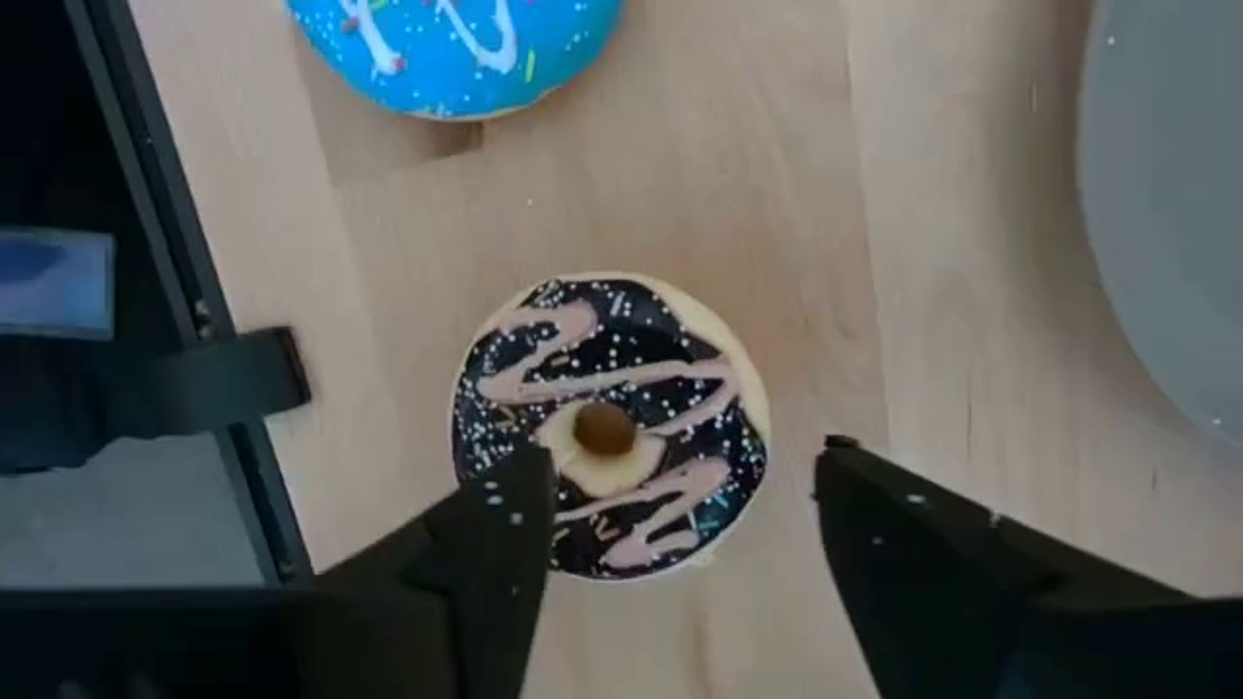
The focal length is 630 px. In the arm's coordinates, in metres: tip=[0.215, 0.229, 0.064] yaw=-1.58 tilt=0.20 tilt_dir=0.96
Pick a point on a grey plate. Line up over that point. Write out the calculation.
Grey plate: at (1162, 74)
Spot straight below the gripper: (697, 406)
Gap right in the picture ≈ 0.097 m
Gap up in the picture ≈ 0.071 m
Picture right, in the arm's axes = (cos(yaw), sin(yaw)) = (cos(-1.58), sin(-1.58)) = (-0.009, -1.000)
Picture up, in the arm's axes = (-sin(yaw), cos(yaw)) = (1.000, -0.009)
Move = gap right × picture right + gap up × picture up = 0.097 × (-0.009, -1.000) + 0.071 × (1.000, -0.009) = (0.070, -0.098) m
New position = tip + move = (0.215, 0.229) + (0.070, -0.098) = (0.285, 0.131) m
Distance to move = √(0.070² + (-0.098)²) = 0.120 m
Already lined up (within 0.02 m)? 0.120 ≥ 0.02, so no
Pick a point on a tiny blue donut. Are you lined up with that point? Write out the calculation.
Tiny blue donut: at (451, 59)
Spot straight below the gripper: (697, 406)
Gap right in the picture ≈ -0.055 m
Gap up in the picture ≈ 0.074 m
Picture right, in the arm's axes = (cos(yaw), sin(yaw)) = (cos(-1.58), sin(-1.58)) = (-0.009, -1.000)
Picture up, in the arm's axes = (-sin(yaw), cos(yaw)) = (1.000, -0.009)
Move = gap right × picture right + gap up × picture up = -0.055 × (-0.009, -1.000) + 0.074 × (1.000, -0.009) = (0.074, 0.054) m
New position = tip + move = (0.215, 0.229) + (0.074, 0.054) = (0.289, 0.283) m
Distance to move = √(0.074² + 0.054²) = 0.092 m
Lined up (within 0.02 m)? 0.092 ≥ 0.02, so no
